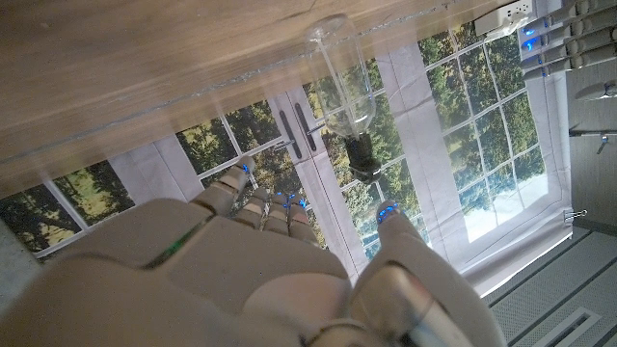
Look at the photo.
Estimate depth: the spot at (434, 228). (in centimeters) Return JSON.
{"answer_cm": 73.7}
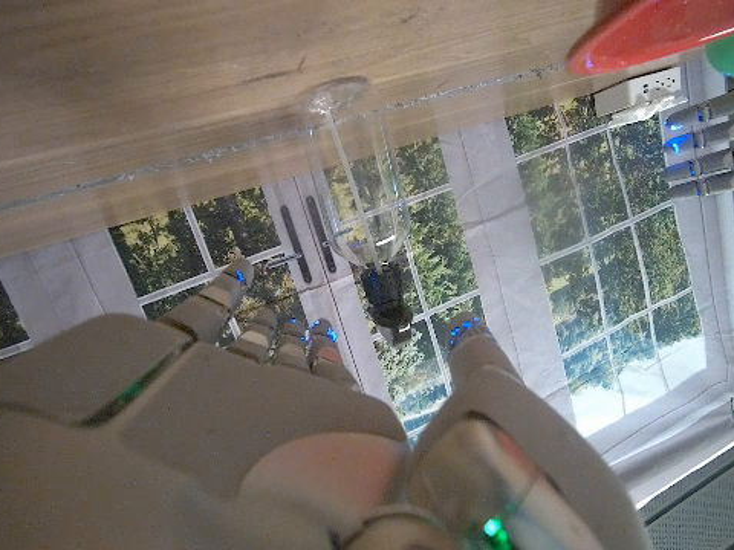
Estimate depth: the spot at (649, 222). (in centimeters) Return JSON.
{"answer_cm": 79.7}
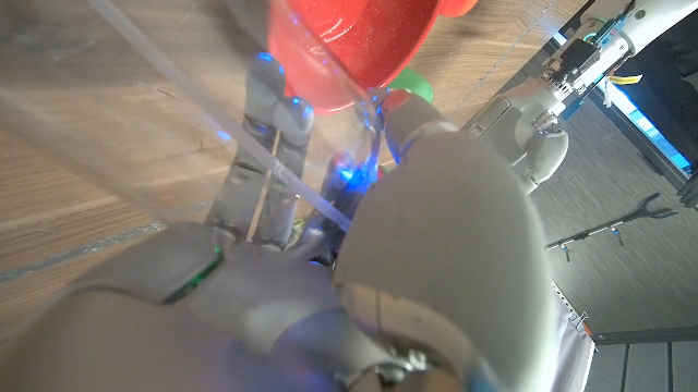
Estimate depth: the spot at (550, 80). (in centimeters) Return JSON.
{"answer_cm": 37.8}
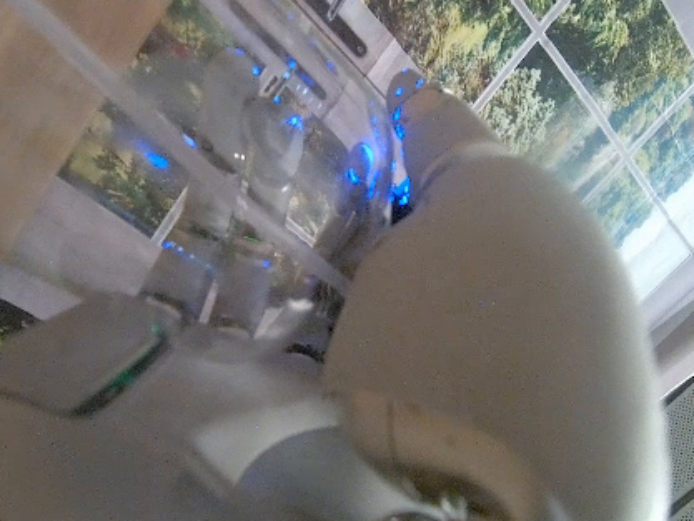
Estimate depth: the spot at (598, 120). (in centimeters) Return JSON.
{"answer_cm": 45.6}
